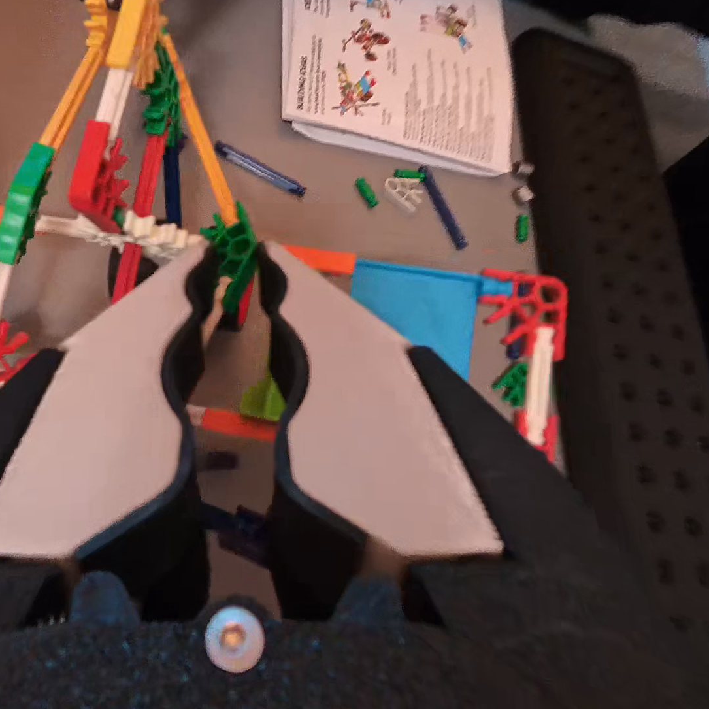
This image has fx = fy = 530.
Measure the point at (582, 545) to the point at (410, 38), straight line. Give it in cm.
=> 34.2 cm
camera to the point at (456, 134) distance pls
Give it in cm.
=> 32.6 cm
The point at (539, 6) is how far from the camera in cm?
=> 40.9 cm
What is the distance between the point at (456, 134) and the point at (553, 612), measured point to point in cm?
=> 30.9 cm
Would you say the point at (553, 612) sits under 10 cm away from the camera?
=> yep
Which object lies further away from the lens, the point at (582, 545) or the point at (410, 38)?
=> the point at (410, 38)
